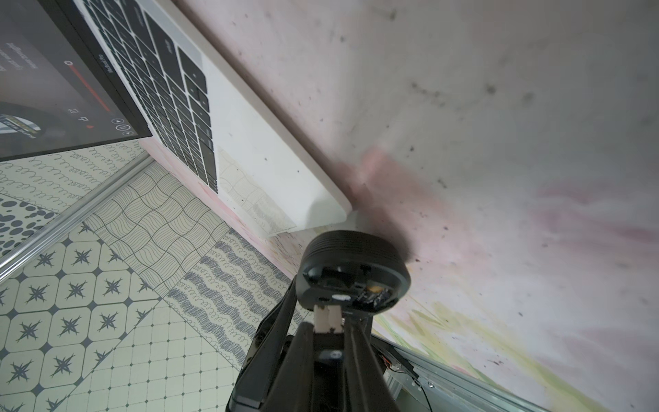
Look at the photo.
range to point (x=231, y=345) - 25.8 inches
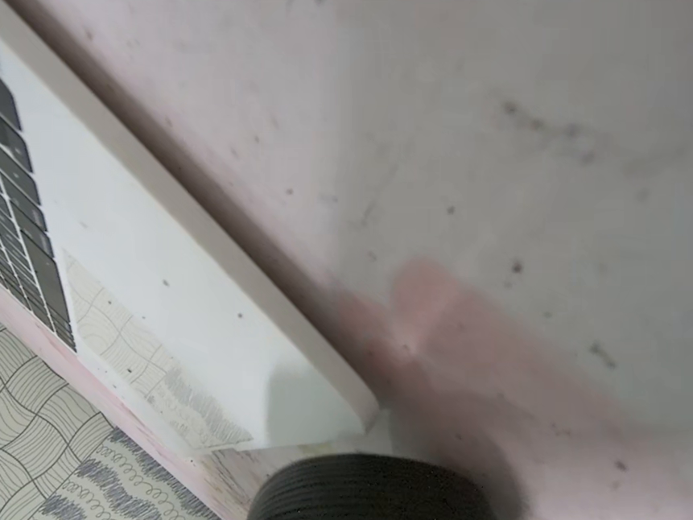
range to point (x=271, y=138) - 3.2 inches
